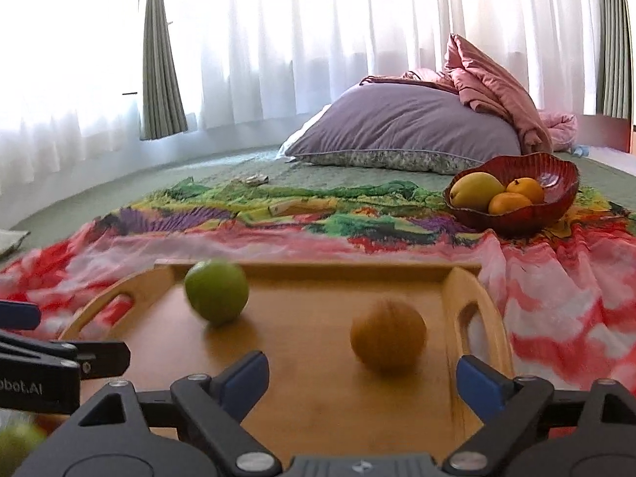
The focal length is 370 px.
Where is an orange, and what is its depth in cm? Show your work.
Location: (388, 332)
Endpoints: (350, 337), (426, 337)
Span in the image = 426 - 350 = 76 px
Real span ≈ 5.2 cm
Depth = focal length × real span / span in the image = 370 × 5.2 / 76 = 25.3 cm
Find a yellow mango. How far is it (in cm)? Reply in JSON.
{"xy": [476, 189], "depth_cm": 51.7}
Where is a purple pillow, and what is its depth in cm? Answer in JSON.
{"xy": [407, 128], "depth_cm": 90.1}
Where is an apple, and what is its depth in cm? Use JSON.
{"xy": [216, 291], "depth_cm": 28.8}
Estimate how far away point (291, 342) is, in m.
0.285
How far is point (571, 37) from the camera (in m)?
1.243
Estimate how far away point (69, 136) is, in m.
1.043
